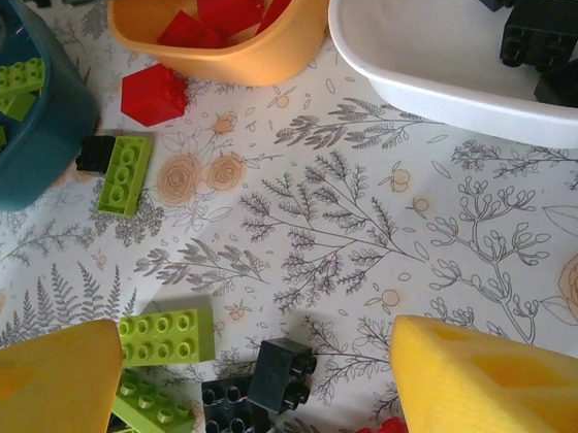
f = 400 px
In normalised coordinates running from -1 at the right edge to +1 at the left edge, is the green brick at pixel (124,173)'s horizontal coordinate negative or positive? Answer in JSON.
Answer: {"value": "positive"}
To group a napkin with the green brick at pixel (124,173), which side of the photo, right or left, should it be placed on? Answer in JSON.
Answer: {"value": "left"}
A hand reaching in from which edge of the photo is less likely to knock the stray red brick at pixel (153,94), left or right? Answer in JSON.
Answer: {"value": "right"}
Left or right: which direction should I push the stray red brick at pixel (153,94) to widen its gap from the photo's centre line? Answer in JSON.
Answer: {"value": "left"}
